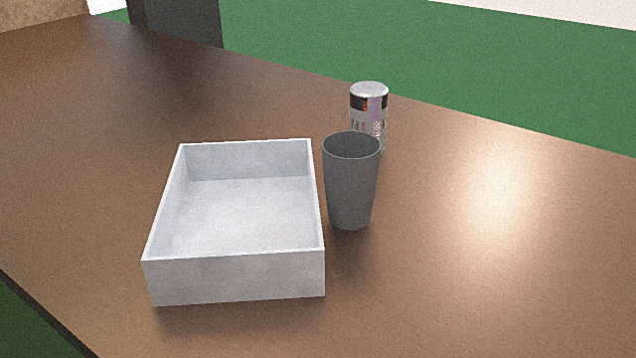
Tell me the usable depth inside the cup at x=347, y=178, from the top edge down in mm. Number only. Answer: 118
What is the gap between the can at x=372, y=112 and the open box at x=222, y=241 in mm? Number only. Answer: 101
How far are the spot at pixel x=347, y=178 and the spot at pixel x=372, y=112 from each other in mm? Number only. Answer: 216
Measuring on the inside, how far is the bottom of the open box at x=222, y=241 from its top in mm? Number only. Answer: 67
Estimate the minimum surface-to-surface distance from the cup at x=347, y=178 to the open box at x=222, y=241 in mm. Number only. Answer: 12
